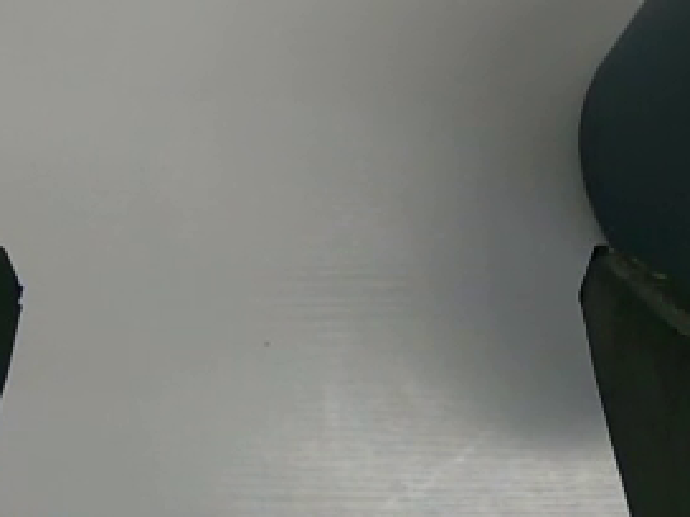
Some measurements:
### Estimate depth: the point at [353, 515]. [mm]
342mm

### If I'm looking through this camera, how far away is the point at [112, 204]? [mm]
360mm

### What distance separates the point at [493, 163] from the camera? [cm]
39.2cm

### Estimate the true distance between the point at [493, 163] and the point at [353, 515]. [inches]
5.7in

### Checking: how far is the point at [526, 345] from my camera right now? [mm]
371mm

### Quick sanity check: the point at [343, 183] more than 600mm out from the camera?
Nope

